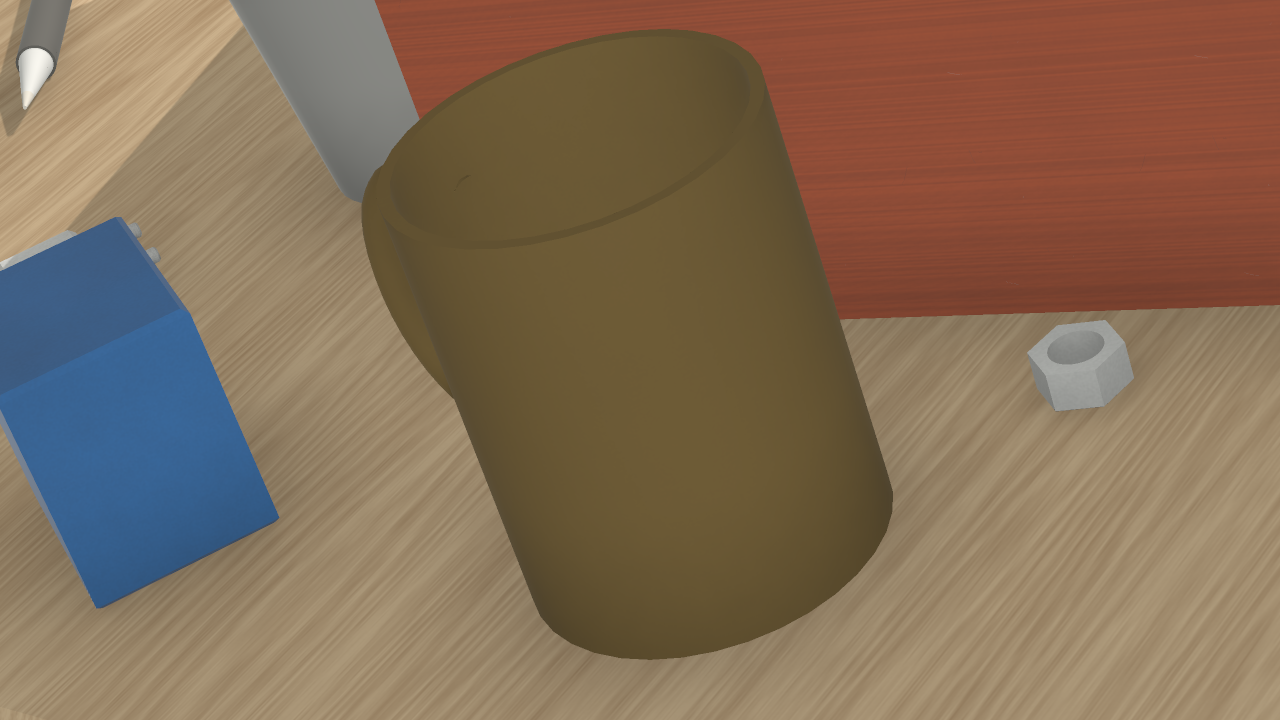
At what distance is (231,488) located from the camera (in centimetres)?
77.1

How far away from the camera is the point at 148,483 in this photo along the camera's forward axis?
2.500 ft

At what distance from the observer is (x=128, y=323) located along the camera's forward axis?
750 millimetres

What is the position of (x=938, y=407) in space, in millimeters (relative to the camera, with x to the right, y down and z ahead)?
(68, 11, 739)

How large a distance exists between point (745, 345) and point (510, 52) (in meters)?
0.142

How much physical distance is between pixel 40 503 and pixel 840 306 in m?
0.203

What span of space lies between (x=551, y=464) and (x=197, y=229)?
0.918 ft

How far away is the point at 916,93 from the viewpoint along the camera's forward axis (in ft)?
2.411

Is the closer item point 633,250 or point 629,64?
point 633,250

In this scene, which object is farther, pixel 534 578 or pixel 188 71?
pixel 188 71

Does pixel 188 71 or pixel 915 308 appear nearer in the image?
pixel 915 308

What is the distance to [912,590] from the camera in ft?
2.251

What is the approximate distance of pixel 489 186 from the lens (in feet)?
2.327

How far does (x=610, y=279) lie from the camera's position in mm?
640

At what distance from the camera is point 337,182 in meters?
0.909

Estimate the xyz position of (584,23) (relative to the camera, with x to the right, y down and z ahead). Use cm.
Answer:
(-1.3, -7.8, 75.7)

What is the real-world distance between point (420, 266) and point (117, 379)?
0.121 metres

